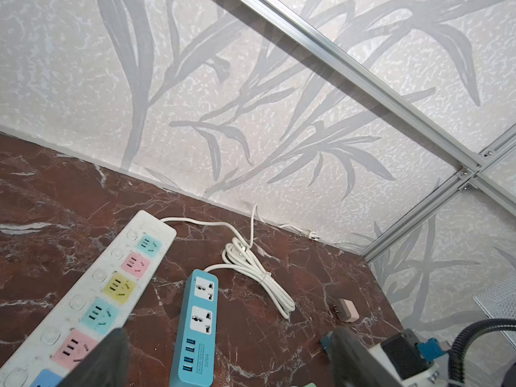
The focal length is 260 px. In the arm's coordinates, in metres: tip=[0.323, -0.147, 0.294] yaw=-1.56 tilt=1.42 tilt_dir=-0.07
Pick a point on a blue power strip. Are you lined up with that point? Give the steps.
Blue power strip: at (193, 360)
Going straight down, the gripper lands: below the picture
Gap right in the picture ≈ 0.093 m
Gap up in the picture ≈ 0.107 m
Picture right, in the arm's axes = (cos(yaw), sin(yaw)) = (cos(-1.56), sin(-1.56)) = (0.011, -1.000)
Picture up, in the arm's axes = (-sin(yaw), cos(yaw)) = (1.000, 0.011)
Move = gap right × picture right + gap up × picture up = 0.093 × (0.011, -1.000) + 0.107 × (1.000, 0.011) = (0.108, -0.092) m
New position = tip + move = (0.323, -0.147) + (0.108, -0.092) = (0.431, -0.239) m
Distance to move = √(0.108² + (-0.092)²) = 0.142 m
Lined up (within 0.02 m)? 0.142 ≥ 0.02, so no
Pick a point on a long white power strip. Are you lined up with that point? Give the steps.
Long white power strip: at (92, 309)
Going straight down, the gripper lands: below the picture
Gap right in the picture ≈ -0.049 m
Gap up in the picture ≈ 0.137 m
Picture right, in the arm's axes = (cos(yaw), sin(yaw)) = (cos(-1.56), sin(-1.56)) = (0.011, -1.000)
Picture up, in the arm's axes = (-sin(yaw), cos(yaw)) = (1.000, 0.011)
Move = gap right × picture right + gap up × picture up = -0.049 × (0.011, -1.000) + 0.137 × (1.000, 0.011) = (0.136, 0.051) m
New position = tip + move = (0.323, -0.147) + (0.136, 0.051) = (0.459, -0.096) m
Distance to move = √(0.136² + 0.051²) = 0.145 m
Lined up (within 0.02 m)? 0.145 ≥ 0.02, so no
